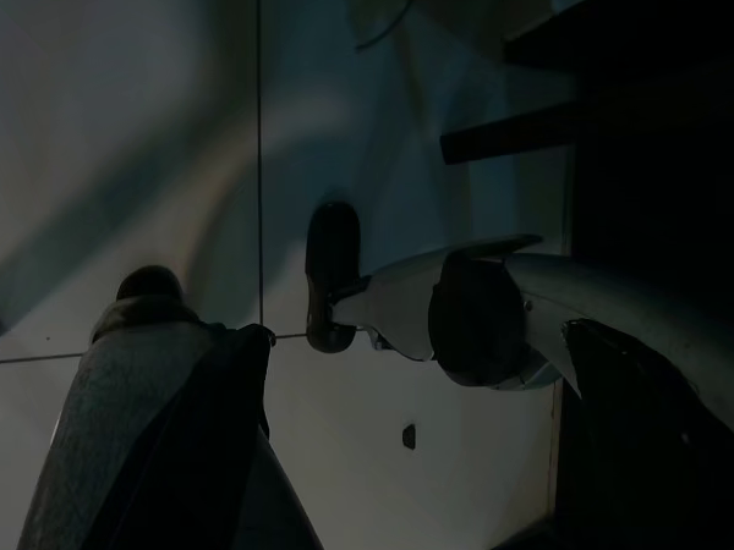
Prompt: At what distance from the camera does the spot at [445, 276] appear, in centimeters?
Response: approx. 32.1 centimeters

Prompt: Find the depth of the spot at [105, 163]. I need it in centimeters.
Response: approx. 51.7 centimeters

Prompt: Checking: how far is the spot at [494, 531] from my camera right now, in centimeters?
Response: approx. 87.6 centimeters

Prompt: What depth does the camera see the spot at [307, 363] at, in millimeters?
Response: approx. 649 millimeters

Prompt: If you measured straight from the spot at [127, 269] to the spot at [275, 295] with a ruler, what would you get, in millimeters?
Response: approx. 170 millimeters

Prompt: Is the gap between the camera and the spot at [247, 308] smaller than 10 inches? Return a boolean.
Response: false

